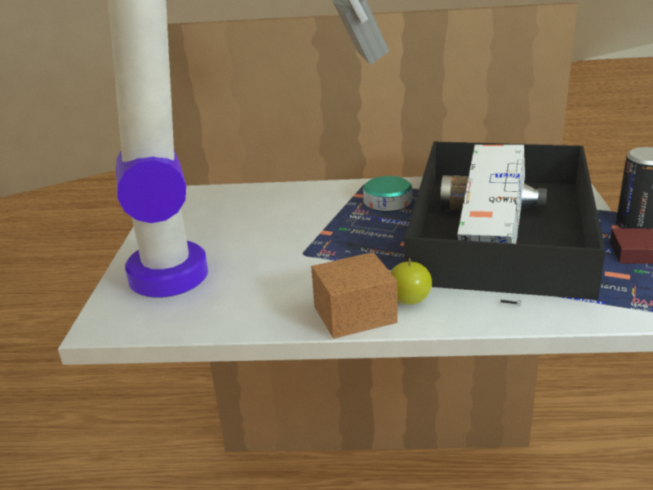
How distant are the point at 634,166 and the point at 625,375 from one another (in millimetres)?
1285

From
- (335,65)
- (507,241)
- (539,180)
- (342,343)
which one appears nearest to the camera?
(342,343)

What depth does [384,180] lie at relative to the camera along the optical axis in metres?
1.233

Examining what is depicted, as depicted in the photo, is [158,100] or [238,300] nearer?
[158,100]

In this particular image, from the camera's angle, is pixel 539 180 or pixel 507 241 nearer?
pixel 507 241

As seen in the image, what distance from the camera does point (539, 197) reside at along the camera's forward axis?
112.9 centimetres

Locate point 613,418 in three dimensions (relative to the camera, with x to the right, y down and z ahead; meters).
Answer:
(0.809, 0.489, 1.968)

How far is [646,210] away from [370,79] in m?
0.612

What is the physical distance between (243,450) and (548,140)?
115.2 cm

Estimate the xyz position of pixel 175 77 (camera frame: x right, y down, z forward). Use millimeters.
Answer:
(-311, -345, 1441)

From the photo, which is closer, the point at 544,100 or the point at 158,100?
the point at 158,100

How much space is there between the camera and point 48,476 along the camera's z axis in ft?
6.233

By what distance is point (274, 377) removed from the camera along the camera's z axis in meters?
1.810

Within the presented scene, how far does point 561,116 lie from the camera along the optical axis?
1.448 meters

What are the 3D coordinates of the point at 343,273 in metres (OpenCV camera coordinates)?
(0.022, 0.037, 0.901)

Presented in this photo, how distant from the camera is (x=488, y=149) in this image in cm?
108.2

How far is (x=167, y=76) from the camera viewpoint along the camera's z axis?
2.962ft

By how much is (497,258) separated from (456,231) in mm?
187

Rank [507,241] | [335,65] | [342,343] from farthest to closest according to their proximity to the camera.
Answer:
[335,65] → [507,241] → [342,343]

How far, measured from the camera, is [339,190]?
4.244 ft

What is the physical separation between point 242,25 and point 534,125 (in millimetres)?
634

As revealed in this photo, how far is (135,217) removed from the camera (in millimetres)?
941

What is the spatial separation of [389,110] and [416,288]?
2.088 ft
